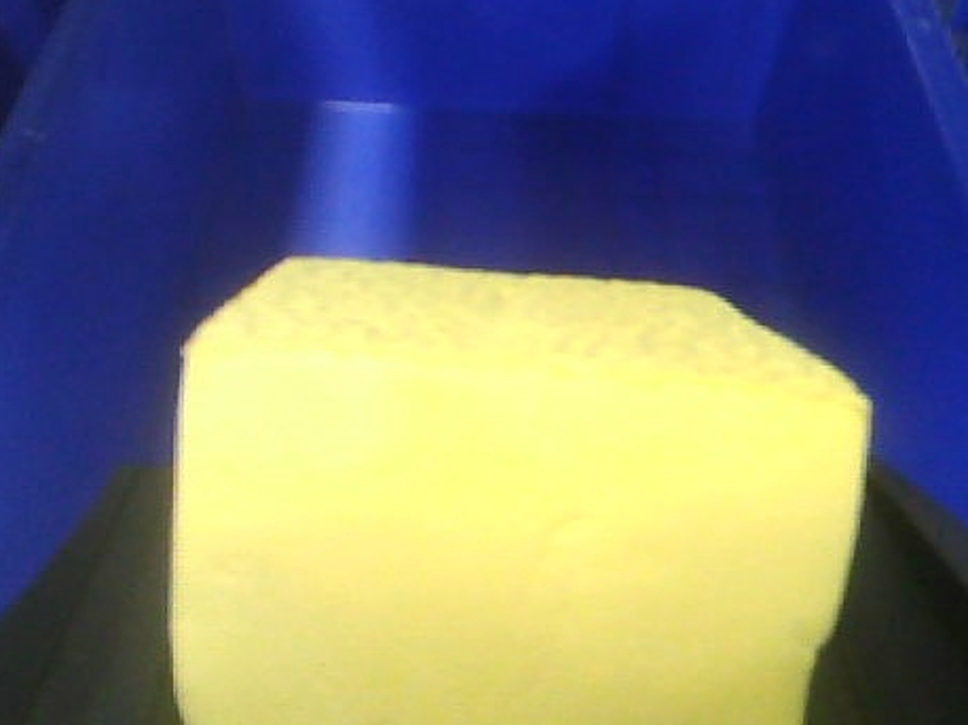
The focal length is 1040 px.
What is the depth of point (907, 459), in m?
0.401
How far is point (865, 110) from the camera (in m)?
0.459
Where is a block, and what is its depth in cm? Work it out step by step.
Position in the image: (516, 540)
Edges: (172, 522), (859, 522)
Span in pixels = 859 - 172 = 687 px
Physical span ≈ 5.5 cm
Distance = focal length * physical span / span in pixels = 1040 * 5.5 / 687 = 8.3 cm
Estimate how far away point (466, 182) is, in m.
0.580
